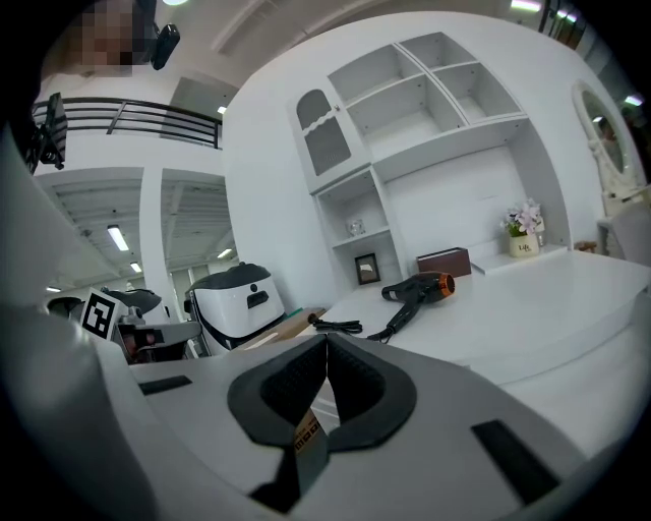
What depth does the camera see the hair dryer seen at (419, 291) at in m? 0.359 m
Which one is less deep in the scene, pixel (426, 234) or pixel (264, 219)? pixel (426, 234)
What is the direct line distance between the hair dryer seen at (419, 291) and pixel (340, 197) in m? 0.605 m
From this vantage point, how far off is pixel (440, 155) in m? 0.506 m
Need to know the nearer one: pixel (299, 199) or pixel (398, 252). pixel (398, 252)
I'm trying to tell which is farther from the camera, pixel (340, 197) or pixel (342, 118). pixel (340, 197)
Could you work out the distance between pixel (398, 252) and pixel (426, 234) in m? 0.285 m
